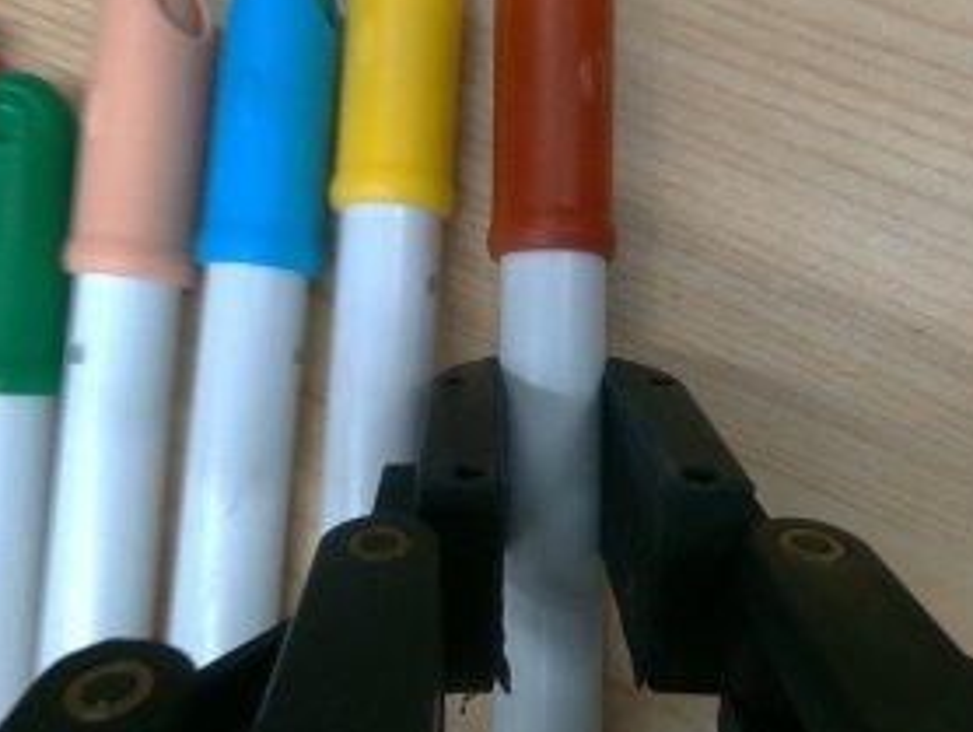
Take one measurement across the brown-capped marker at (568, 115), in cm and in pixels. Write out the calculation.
Actual size ~ 1.3 cm
Edges: (495, 115), (610, 115)
Apparent size = 610 - 495 = 115 px
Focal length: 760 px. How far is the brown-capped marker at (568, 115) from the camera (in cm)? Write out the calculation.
Distance = focal length * actual size / apparent size = 760 * 1.3 / 115 = 8.6 cm
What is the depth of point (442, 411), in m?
0.084
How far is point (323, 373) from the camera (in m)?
0.118
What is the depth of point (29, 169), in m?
0.109
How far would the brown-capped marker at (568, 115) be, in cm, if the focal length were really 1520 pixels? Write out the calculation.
Distance = focal length * actual size / apparent size = 1520 * 1.3 / 115 = 17.2 cm
